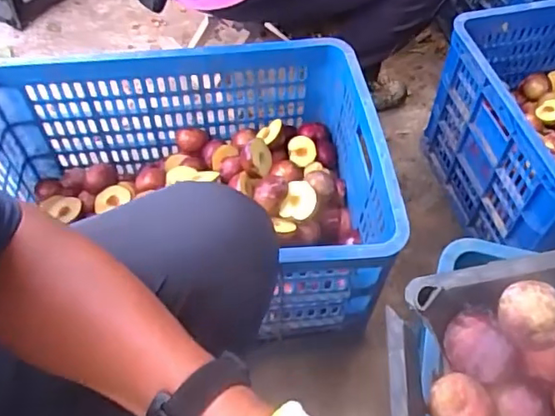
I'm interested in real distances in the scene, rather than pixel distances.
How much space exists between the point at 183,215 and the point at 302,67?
0.412 metres

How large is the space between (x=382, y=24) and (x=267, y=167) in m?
0.335

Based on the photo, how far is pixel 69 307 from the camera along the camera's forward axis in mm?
385

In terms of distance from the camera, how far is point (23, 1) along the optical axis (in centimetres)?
123.4

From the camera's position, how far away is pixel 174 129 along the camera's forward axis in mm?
901

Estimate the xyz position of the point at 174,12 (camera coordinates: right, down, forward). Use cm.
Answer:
(-24.2, -46.3, 124.6)

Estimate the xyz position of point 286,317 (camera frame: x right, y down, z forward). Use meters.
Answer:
(0.015, 0.139, 0.775)

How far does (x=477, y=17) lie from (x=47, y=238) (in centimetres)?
73.1

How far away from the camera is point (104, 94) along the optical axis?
2.694 ft

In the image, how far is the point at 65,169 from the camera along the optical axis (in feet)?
3.106

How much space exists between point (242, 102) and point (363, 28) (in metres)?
0.267

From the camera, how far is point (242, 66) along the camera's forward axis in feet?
2.645

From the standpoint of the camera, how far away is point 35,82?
0.787 m

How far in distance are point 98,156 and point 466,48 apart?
62.9 centimetres

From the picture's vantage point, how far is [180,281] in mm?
458

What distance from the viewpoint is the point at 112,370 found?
37.4 cm

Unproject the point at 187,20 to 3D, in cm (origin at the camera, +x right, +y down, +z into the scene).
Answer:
(-21.1, -44.3, 124.0)

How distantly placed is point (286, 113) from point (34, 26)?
718 millimetres
